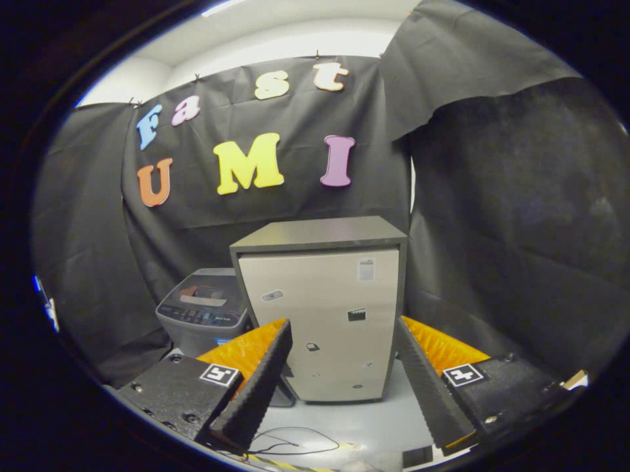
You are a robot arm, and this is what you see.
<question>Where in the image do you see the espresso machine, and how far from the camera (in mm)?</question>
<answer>no espresso machine in this image</answer>
<question>depth of the silver cabinet
In mm, please. Digits only.</question>
<answer>447</answer>
<question>is the spot at pixel (188, 173) nearer to camera compared to the spot at pixel (323, 282)
Answer yes or no.</question>
<answer>no</answer>
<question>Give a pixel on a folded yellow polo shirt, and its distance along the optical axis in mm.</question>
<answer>not in the image</answer>
<question>Is a small grey top-loading washing machine in the frame? Answer yes or no.</question>
<answer>yes</answer>
